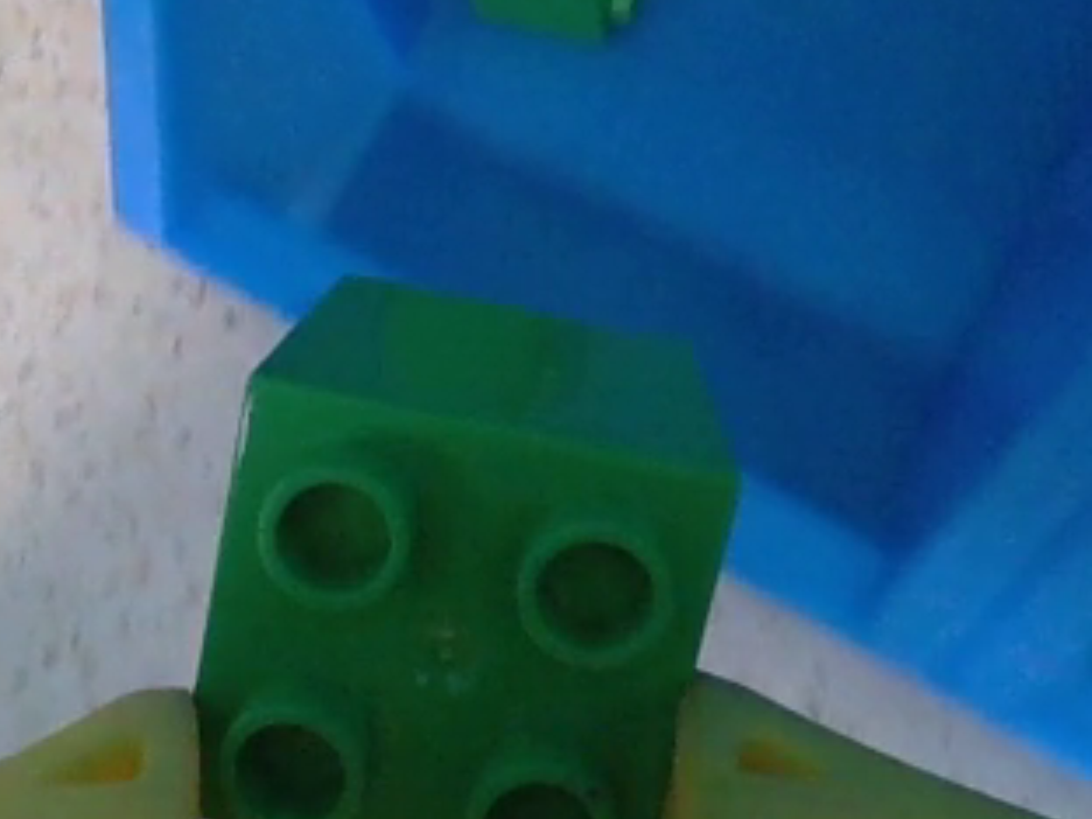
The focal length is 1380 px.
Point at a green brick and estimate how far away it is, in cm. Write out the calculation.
Location: (477, 509)
Endpoints: (221, 537), (699, 641)
Apparent size = √((699 - 221)² + (641 - 537)²) = 489 px
Real size ≈ 3.1 cm
Depth = focal length × real size / apparent size = 1380 × 3.1 / 489 = 8.7 cm
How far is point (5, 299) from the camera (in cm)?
30.2
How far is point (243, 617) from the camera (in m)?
0.087
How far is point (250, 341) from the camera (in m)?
0.290
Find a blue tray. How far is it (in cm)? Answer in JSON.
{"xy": [1055, 127], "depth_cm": 26.9}
